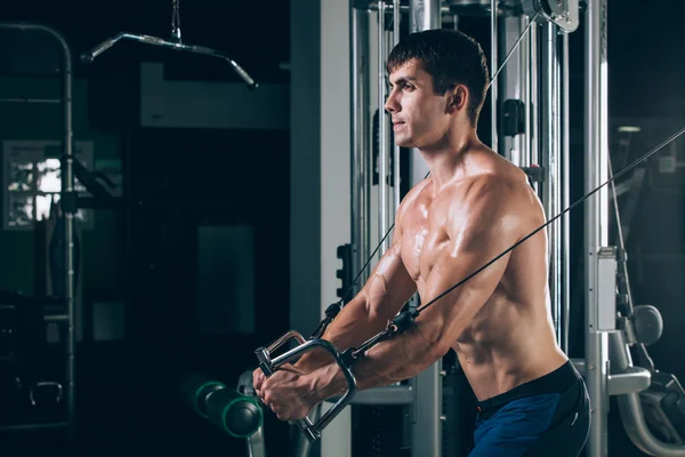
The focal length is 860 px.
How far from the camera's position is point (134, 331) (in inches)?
262

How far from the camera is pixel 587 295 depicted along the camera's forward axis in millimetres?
2275

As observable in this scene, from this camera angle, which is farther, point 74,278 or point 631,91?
point 631,91

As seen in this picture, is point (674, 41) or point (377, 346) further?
point (674, 41)

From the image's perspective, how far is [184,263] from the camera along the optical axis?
6523 mm

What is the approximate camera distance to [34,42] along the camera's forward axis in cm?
684

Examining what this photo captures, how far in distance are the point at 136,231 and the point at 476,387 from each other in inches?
207

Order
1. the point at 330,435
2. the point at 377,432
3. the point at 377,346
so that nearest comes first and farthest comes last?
the point at 377,346, the point at 377,432, the point at 330,435

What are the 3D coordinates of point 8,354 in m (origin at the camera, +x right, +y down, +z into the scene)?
(-1.70, 0.64, 4.35)

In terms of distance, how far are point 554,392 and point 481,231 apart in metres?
0.38

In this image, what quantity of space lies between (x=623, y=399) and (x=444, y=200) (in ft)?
5.52

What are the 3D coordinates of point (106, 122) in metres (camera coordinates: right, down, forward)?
(-1.99, -0.89, 7.23)

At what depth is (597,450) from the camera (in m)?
2.33

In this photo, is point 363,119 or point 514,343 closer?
point 514,343

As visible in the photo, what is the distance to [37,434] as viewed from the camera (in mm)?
4465

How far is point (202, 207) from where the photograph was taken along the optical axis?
652 cm

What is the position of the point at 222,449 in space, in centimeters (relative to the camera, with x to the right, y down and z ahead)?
(-57, 105, 408)

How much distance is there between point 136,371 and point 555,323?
429cm

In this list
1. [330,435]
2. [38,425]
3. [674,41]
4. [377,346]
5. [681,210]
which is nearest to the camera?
[377,346]

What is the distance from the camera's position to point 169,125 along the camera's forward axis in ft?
21.5

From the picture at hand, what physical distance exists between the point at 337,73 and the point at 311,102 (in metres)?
0.25

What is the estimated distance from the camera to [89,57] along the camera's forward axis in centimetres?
299

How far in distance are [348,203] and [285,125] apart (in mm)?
3537
